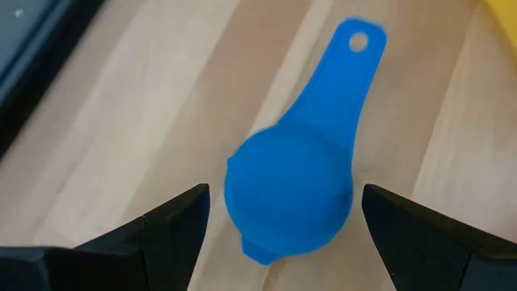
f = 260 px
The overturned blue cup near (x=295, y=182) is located 0.7cm from the end effector's fingertips.
